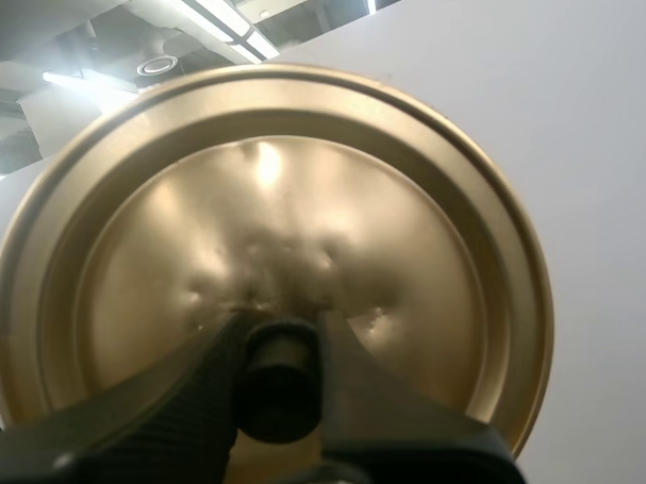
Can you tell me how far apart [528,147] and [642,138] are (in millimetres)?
78

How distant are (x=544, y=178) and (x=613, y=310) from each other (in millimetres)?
118

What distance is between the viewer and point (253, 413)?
11.0cm

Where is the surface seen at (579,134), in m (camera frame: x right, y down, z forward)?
(0.187, -0.079, 0.295)

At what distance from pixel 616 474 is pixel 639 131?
0.860 ft

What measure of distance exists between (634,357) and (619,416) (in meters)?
0.047

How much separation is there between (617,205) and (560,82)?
0.103 metres

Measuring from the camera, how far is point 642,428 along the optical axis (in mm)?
310

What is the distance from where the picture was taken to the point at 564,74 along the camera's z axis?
28.5 cm

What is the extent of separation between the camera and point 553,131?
296 millimetres

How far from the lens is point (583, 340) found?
1.049ft

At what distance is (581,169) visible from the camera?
0.302m

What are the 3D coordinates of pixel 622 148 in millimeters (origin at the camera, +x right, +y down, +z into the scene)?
(218, -68, 293)

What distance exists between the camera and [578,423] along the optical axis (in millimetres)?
321

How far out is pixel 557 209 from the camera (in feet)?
1.019

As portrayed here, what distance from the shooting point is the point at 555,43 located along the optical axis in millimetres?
277

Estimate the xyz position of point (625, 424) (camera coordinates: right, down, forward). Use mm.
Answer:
(233, 142, 313)

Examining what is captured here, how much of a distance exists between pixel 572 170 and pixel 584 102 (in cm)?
4.9
